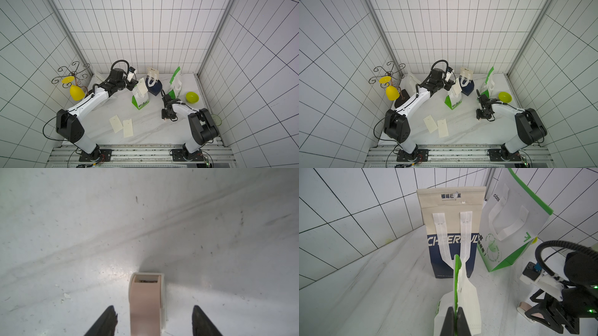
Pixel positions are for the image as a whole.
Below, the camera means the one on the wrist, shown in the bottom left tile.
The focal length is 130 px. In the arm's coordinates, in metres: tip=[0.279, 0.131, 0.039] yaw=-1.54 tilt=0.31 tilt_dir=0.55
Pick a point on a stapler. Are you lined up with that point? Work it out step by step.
Stapler: at (145, 303)
Spot straight below the gripper: (154, 313)
Offset right in the image: about -0.006 m
Offset up in the image: about 0.007 m
Image right, in the arm's axes = (cos(yaw), sin(yaw)) = (cos(-1.54), sin(-1.54)) = (0.031, -1.000)
Image up, in the arm's axes = (-sin(yaw), cos(yaw)) = (1.000, 0.031)
Move = offset right * image right + offset up * image up = -0.006 * (0.031, -1.000) + 0.007 * (1.000, 0.031) = (0.007, 0.006) m
New position = tip + move = (0.279, 0.131) + (0.007, 0.006) = (0.286, 0.137) m
Distance to move = sqrt(0.007^2 + 0.006^2) = 0.009 m
Lined up (within 0.02 m)? 0.009 < 0.02, so yes
